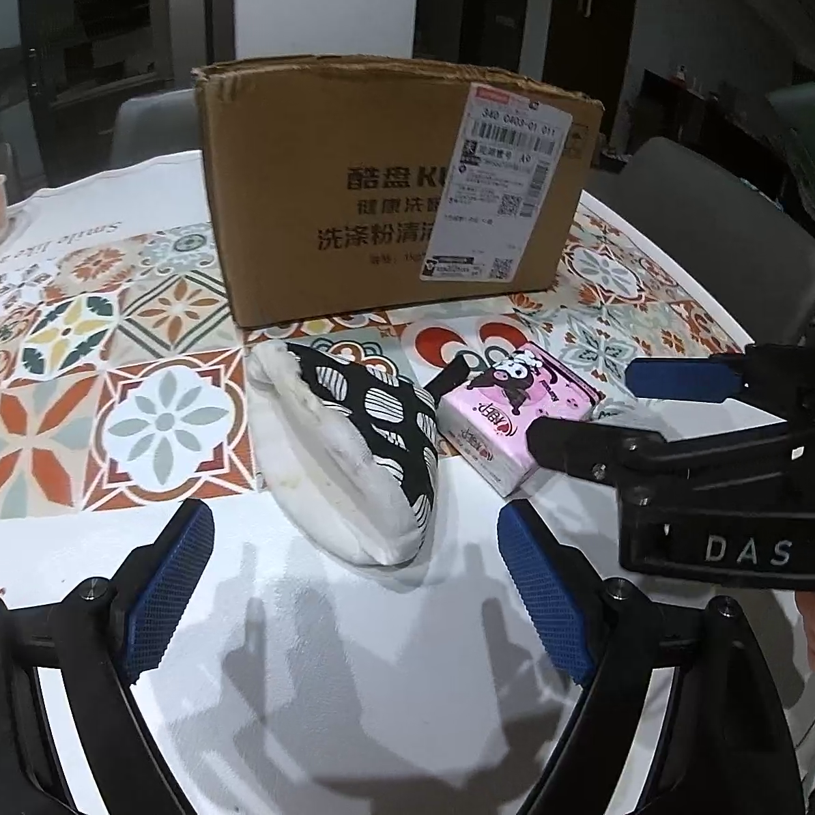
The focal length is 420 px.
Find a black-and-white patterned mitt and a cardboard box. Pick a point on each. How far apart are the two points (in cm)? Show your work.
Black-and-white patterned mitt: pixel (343, 434), depth ~ 13.4 cm
Cardboard box: pixel (327, 157), depth ~ 17.8 cm
Difference across the image ~ 12.6 cm
Depth difference = 17.8 - 13.4 = 4.4 cm
Straight-line distance = sqrt(difference across the image**2 + depth difference**2) = sqrt(12.6**2 + 4.4**2) = 13.3 cm
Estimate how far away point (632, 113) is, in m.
1.77
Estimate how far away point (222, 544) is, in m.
0.16
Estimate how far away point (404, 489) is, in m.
0.13
